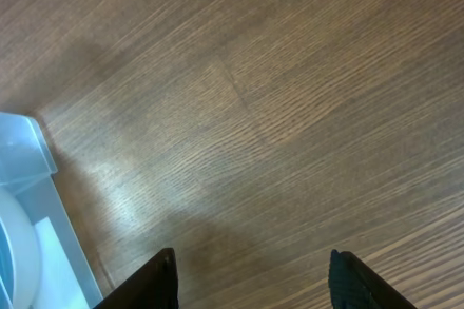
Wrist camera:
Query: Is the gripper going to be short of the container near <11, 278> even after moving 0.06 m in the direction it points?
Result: yes
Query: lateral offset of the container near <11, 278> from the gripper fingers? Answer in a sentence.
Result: The side offset from the fingertips to the container near <11, 278> works out to 223 mm to the left.
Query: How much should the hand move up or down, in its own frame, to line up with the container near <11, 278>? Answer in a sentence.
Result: In gripper coordinates, the vertical correction needed to align with the container near <11, 278> is 166 mm down.
